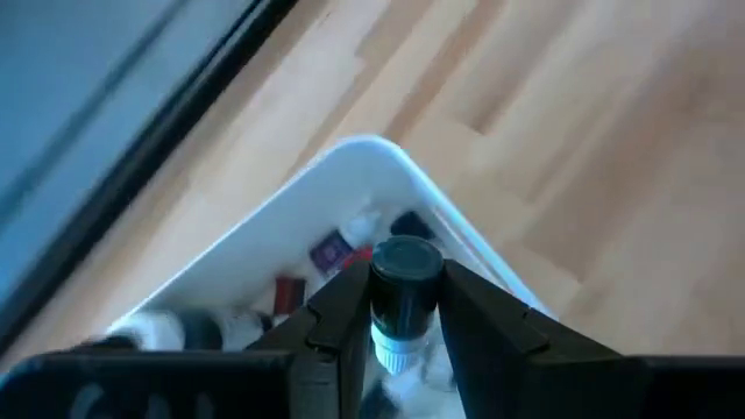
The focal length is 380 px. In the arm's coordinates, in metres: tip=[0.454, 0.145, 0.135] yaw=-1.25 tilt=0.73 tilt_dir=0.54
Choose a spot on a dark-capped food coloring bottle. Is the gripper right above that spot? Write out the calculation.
Dark-capped food coloring bottle: at (402, 292)
Where the gripper would land: (410, 279)
Gap right in the picture ≈ 0.000 m
Gap up in the picture ≈ -0.007 m
Picture right, in the arm's axes = (cos(yaw), sin(yaw)) = (cos(-1.25), sin(-1.25)) = (0.315, -0.949)
Picture up, in the arm's axes = (-sin(yaw), cos(yaw)) = (0.949, 0.315)
Move = gap right × picture right + gap up × picture up = 0.000 × (0.315, -0.949) + (-0.007) × (0.949, 0.315) = (-0.007, -0.002) m
New position = tip + move = (0.454, 0.145) + (-0.007, -0.002) = (0.447, 0.143) m
Distance to move = √((-0.007)² + (-0.002)²) = 0.007 m
Lined up (within 0.02 m)? 0.007 < 0.02, so yes
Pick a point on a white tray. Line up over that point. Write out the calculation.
White tray: at (350, 164)
Where the gripper would land: (410, 279)
Gap right in the picture ≈ -0.029 m
Gap up in the picture ≈ 0.060 m
Picture right, in the arm's axes = (cos(yaw), sin(yaw)) = (cos(-1.25), sin(-1.25)) = (0.315, -0.949)
Picture up, in the arm's axes = (-sin(yaw), cos(yaw)) = (0.949, 0.315)
Move = gap right × picture right + gap up × picture up = -0.029 × (0.315, -0.949) + 0.060 × (0.949, 0.315) = (0.048, 0.046) m
New position = tip + move = (0.454, 0.145) + (0.048, 0.046) = (0.502, 0.191) m
Distance to move = √(0.048² + 0.046²) = 0.066 m
Already lined up (within 0.02 m)? 0.066 ≥ 0.02, so no
